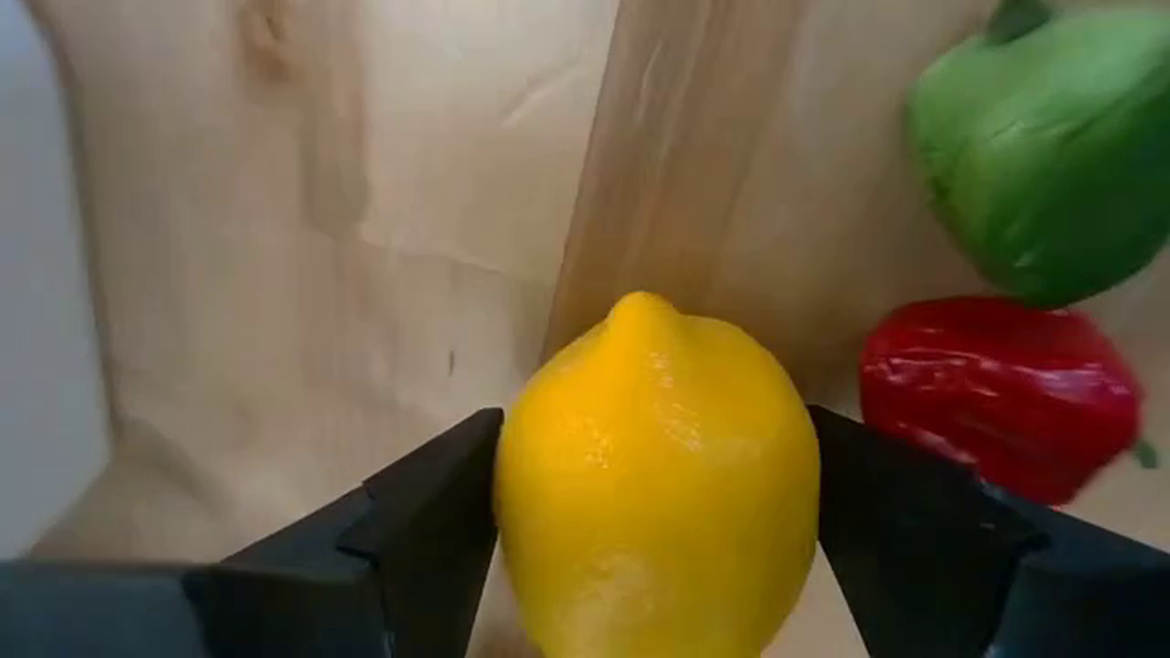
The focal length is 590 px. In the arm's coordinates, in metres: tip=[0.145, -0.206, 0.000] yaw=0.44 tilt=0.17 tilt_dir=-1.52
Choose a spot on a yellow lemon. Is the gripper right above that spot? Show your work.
Yellow lemon: at (657, 479)
Spot straight below the gripper: (644, 438)
Offset right in the picture ≈ 0.001 m
Offset up in the picture ≈ 0.018 m (measured in the arm's xy plane; from this camera angle, the point appears below the landing spot)
Picture right, in the arm's axes = (cos(yaw), sin(yaw)) = (cos(0.44), sin(0.44)) = (0.905, 0.426)
Picture up, in the arm's axes = (-sin(yaw), cos(yaw)) = (-0.426, 0.905)
Move = offset right · picture right + offset up · picture up = 0.001 · (0.905, 0.426) + 0.018 · (-0.426, 0.905) = (-0.007, 0.017) m
New position = tip + move = (0.145, -0.206) + (-0.007, 0.017) = (0.138, -0.189) m
Distance to move = √((-0.007)² + 0.017²) = 0.018 m
Lined up (within 0.02 m)? 0.018 < 0.02, so yes
